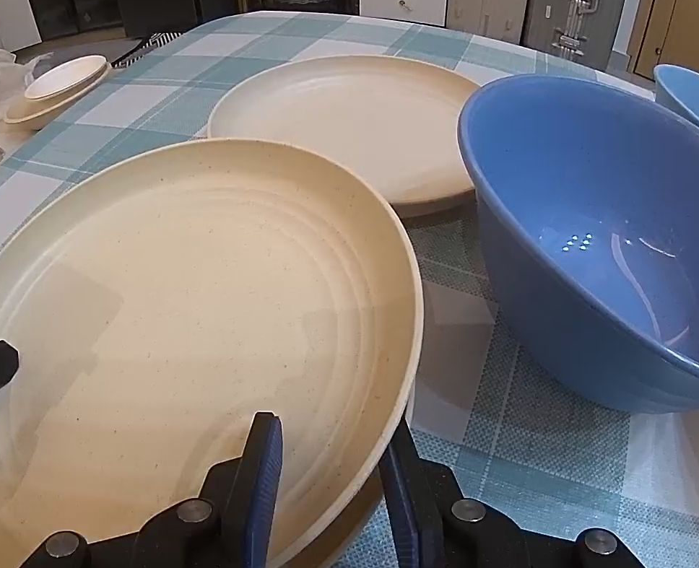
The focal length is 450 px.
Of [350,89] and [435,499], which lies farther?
[350,89]

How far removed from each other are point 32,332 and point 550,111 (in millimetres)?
282

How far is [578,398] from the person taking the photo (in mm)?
187

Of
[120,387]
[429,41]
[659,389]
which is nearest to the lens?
[659,389]

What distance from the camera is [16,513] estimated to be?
4.36 inches

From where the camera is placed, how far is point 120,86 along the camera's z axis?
0.437m

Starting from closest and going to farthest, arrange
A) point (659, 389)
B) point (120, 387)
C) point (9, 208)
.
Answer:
1. point (659, 389)
2. point (120, 387)
3. point (9, 208)

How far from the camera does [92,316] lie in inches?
6.83

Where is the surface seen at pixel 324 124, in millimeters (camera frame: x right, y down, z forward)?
(-19, -127, 335)

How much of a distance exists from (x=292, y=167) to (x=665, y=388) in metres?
0.167

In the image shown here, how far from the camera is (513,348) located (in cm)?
20.7

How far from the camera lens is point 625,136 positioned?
0.691 feet

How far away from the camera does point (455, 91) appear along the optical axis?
0.354 meters

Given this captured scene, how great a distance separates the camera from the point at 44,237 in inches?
7.18

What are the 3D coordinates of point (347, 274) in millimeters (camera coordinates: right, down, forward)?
(-1, -3, 165)

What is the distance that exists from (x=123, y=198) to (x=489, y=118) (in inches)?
7.03

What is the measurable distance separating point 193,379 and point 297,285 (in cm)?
5.4

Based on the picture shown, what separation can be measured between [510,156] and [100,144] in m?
0.349

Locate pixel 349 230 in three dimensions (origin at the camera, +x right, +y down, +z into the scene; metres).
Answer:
(0.000, -0.021, 0.170)

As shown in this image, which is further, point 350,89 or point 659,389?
point 350,89

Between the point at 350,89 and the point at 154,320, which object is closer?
the point at 154,320

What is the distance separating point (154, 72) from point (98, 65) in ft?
0.906

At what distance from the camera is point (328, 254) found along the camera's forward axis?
17.3cm
